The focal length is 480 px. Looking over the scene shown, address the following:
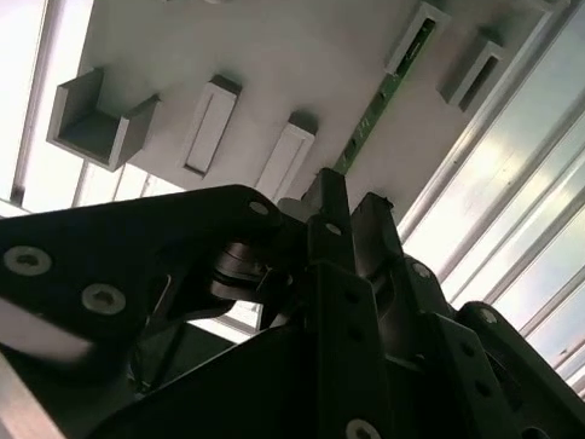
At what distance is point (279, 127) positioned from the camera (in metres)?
0.28

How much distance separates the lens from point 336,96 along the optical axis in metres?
0.26

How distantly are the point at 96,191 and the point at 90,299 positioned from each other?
269 mm

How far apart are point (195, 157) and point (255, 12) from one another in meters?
0.09

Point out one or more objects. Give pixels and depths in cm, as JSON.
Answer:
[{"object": "tray", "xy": [296, 55], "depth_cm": 25.5}, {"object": "ram", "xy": [382, 96], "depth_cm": 25.2}]

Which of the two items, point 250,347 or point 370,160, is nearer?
point 250,347

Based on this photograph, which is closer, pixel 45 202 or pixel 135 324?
pixel 135 324

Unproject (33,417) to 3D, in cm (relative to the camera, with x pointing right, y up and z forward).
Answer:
(-3.7, -2.8, 6.8)

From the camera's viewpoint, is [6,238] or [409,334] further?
[409,334]

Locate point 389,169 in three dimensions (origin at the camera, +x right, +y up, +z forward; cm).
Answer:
(5.7, 2.9, 28.0)

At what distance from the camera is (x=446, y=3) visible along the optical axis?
23.4cm

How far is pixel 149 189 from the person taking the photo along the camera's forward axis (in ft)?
1.04

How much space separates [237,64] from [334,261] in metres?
0.18

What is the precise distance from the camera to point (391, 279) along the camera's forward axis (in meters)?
0.12

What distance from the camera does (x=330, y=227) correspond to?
12.6 cm

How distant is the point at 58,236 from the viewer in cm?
8.2

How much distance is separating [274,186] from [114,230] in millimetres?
197

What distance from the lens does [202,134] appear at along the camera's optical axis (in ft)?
0.90
